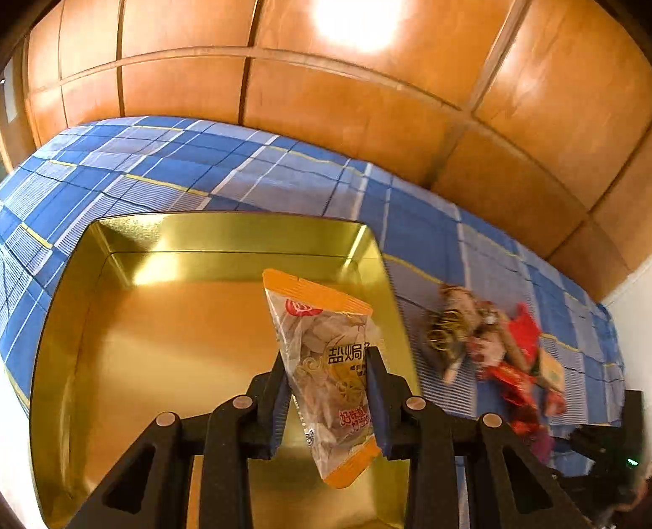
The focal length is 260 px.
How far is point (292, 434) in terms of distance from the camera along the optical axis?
0.158 meters

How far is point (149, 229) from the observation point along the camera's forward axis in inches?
7.78

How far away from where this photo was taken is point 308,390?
96 mm

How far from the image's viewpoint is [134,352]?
16.1 cm

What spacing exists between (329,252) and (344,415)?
178 mm

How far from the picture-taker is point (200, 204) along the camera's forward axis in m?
0.272

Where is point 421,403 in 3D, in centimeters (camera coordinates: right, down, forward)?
(3.2, 4.5, 7.2)

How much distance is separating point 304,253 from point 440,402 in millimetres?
194

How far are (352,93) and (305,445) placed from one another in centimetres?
47.4

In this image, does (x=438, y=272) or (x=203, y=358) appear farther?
(x=438, y=272)

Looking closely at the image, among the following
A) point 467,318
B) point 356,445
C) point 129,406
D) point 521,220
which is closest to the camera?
point 356,445

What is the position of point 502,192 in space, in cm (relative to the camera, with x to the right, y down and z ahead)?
(34.6, -14.9, 41.0)

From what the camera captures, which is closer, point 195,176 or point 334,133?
point 195,176

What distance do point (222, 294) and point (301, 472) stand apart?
0.160m

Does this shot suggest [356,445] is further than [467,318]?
No

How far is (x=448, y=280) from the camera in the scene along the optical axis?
297mm

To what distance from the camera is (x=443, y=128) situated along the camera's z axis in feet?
1.205

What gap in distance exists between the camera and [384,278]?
8.01 inches

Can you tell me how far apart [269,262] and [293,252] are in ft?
0.084

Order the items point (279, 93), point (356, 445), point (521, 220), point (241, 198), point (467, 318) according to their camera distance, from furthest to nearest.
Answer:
point (521, 220), point (279, 93), point (241, 198), point (467, 318), point (356, 445)

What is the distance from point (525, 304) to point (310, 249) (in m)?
0.350

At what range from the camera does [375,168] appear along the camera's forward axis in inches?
16.25

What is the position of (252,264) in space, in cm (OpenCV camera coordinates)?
(-6.9, -0.1, 23.9)
